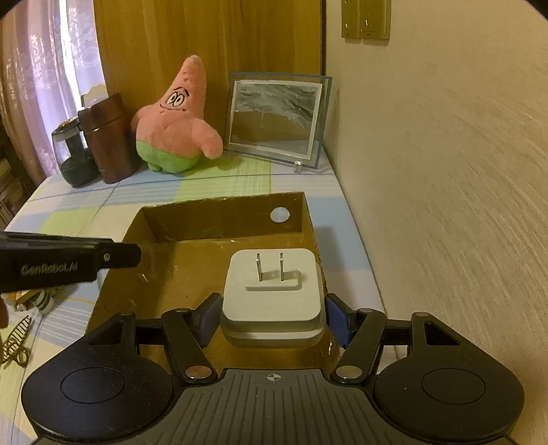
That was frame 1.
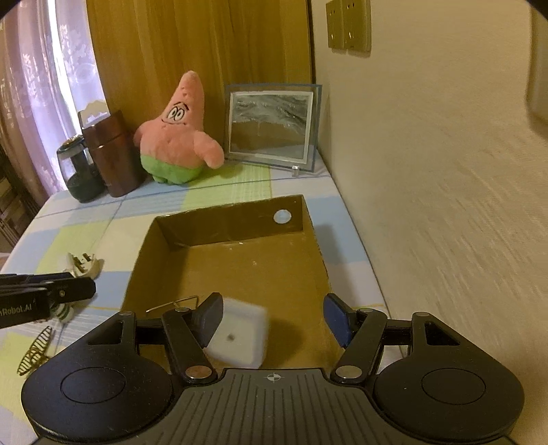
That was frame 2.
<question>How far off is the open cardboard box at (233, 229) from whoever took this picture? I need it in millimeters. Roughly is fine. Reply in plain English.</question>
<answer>367 mm or so.</answer>
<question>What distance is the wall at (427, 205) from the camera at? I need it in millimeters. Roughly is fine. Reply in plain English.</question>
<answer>Depth: 181 mm.</answer>
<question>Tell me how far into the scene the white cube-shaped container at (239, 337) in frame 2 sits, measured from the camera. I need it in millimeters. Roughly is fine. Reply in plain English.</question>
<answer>About 231 mm.</answer>
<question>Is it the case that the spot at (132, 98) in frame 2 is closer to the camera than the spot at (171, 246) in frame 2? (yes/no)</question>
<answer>no</answer>
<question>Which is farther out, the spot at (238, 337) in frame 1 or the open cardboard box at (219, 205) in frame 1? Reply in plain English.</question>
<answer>The open cardboard box at (219, 205) in frame 1, by depth.</answer>
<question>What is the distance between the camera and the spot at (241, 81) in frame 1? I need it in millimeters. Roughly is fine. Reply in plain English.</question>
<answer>Looks like 454 mm.</answer>
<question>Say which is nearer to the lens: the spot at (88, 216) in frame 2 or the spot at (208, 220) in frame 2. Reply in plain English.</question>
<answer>That's the spot at (208, 220) in frame 2.</answer>
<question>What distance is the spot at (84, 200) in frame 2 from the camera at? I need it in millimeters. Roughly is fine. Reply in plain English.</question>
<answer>547 mm or so.</answer>
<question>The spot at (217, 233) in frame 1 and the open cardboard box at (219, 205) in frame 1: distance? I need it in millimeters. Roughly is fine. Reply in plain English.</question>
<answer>Roughly 45 mm in a straight line.</answer>
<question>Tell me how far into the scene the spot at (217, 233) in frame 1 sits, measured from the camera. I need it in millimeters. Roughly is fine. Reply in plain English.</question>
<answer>The camera is 342 mm from the spot at (217, 233) in frame 1.</answer>
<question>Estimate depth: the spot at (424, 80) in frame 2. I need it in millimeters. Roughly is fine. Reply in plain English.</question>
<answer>I'd estimate 146 mm.</answer>
